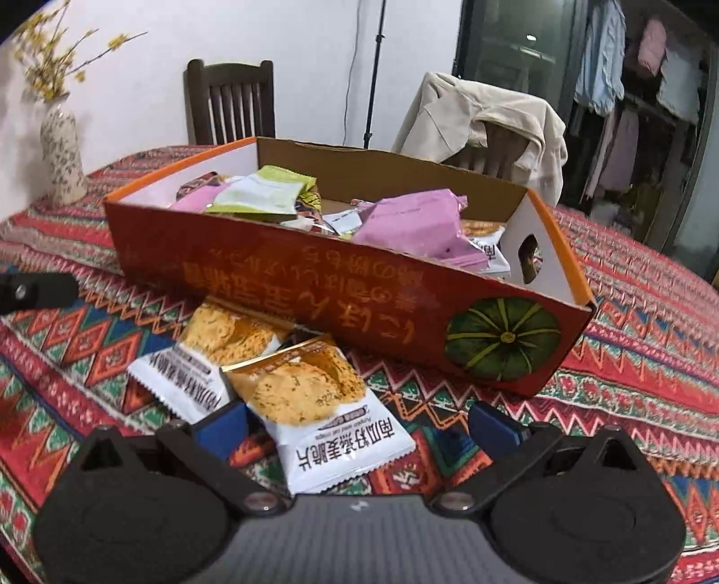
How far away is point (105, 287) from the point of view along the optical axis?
0.216m

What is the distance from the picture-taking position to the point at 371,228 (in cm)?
18.3

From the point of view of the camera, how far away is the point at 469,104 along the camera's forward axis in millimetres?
850

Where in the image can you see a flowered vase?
(63, 157)

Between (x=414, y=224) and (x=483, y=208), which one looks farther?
(x=483, y=208)

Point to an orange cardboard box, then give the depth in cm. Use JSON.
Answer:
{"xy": [360, 295], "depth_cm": 16.6}

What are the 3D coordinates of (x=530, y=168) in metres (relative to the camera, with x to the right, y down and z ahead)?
(0.545, -0.500, 0.880)

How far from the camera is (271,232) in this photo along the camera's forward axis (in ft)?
0.512

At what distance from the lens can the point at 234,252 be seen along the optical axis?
0.567ft

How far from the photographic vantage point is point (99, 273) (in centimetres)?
22.9

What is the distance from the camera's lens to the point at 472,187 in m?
0.317

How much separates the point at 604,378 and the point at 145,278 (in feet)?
1.169

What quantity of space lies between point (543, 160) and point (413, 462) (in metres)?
1.088

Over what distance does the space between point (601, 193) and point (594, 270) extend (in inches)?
124.47

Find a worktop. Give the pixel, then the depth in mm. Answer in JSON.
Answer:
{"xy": [629, 359], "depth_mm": 214}

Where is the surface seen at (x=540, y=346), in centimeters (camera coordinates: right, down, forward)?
(9.1, 1.1, 15.1)

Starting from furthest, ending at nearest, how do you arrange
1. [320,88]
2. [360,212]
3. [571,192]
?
[571,192] → [320,88] → [360,212]

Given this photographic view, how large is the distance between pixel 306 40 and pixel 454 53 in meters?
0.823

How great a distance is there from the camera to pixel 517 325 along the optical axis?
148 mm

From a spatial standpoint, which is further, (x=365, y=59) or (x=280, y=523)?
(x=365, y=59)
